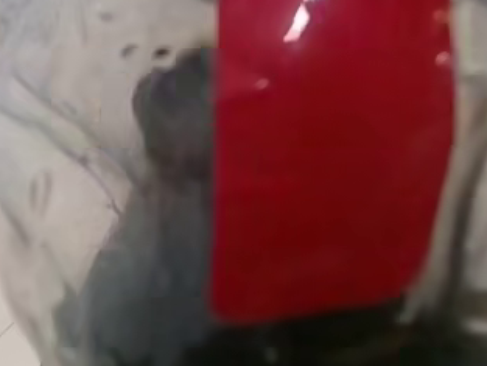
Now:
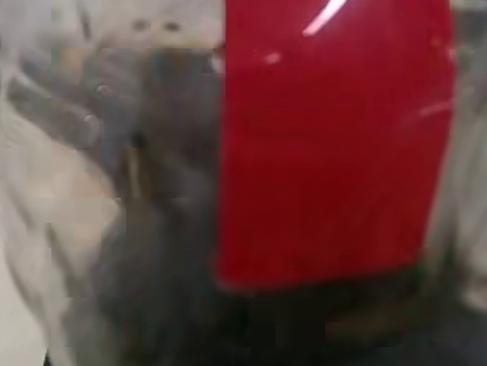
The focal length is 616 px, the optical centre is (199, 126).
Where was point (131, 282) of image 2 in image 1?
on the gripper
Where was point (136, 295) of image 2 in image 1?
on the gripper
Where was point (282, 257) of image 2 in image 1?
on the gripper
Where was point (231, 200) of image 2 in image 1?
on the gripper
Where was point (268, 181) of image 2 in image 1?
on the gripper
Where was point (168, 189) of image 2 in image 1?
on the gripper
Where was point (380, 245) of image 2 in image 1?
on the gripper
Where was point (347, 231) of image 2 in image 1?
on the gripper
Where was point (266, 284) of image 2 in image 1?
on the gripper
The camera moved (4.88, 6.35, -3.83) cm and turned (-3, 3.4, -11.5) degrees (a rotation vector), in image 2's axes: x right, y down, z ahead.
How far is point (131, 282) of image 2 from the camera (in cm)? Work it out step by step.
Match in image 1: it moves with the camera, so can't triangulate
Depth by eye ≈ 8.3 cm
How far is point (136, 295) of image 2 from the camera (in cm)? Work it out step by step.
Match in image 1: it moves with the camera, so can't triangulate
Depth by eye ≈ 8.1 cm
